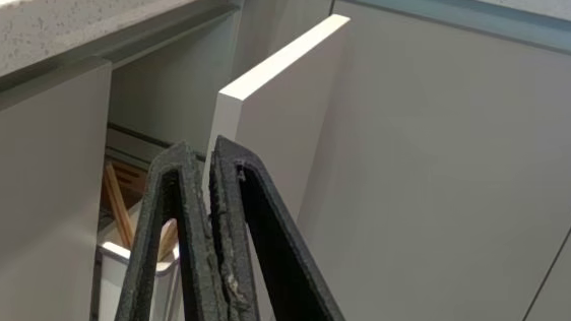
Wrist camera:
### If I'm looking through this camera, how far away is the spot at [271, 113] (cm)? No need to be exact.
54 cm

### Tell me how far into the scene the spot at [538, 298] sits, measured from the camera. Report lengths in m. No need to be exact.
0.84 m

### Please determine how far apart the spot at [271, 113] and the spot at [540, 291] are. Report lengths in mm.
472 mm

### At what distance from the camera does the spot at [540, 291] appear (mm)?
842 mm

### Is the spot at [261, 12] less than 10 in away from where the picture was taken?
no

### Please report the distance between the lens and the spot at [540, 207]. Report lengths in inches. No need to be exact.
32 in

